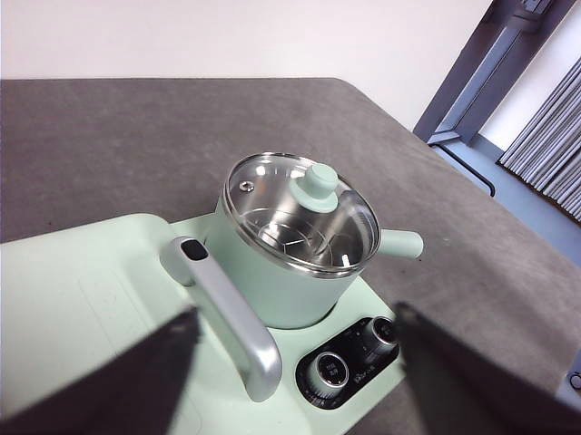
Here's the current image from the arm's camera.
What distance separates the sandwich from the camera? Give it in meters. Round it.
I can't tell, because I don't see any sandwich.
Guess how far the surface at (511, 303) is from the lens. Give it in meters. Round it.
The depth is 0.66 m.
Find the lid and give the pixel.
(300, 213)
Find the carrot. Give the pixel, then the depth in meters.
This image doesn't seem to have a carrot in it.
